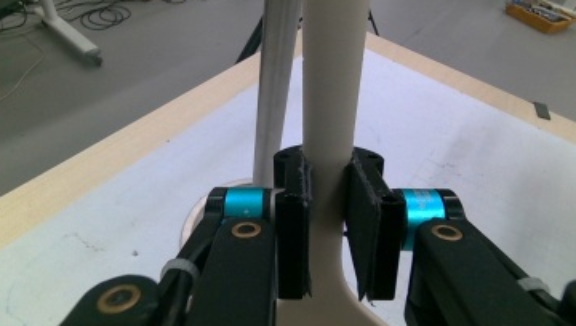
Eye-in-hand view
Operator: In this image, is the spot at (x=82, y=82) over 4000 mm away from the camera?
Robot: No
Operator: Depth check: which is nearer the camera, the pale handle at (x=335, y=88) or the spot at (x=378, y=48)?
Robot: The pale handle at (x=335, y=88)
Operator: What margin of depth does the spot at (x=453, y=171) have over the spot at (x=239, y=218)?
Robot: 375 mm
Operator: The spot at (x=5, y=267) further away than the spot at (x=421, y=173)?
Robot: No
Operator: distance from camera to the spot at (x=16, y=262)?
Robot: 307 mm
Operator: how far apart the spot at (x=82, y=82) and the pale handle at (x=335, y=88)
Robot: 1666 mm
Operator: Say how far the spot at (x=16, y=262) is from the spot at (x=239, y=218).
Robot: 335 mm
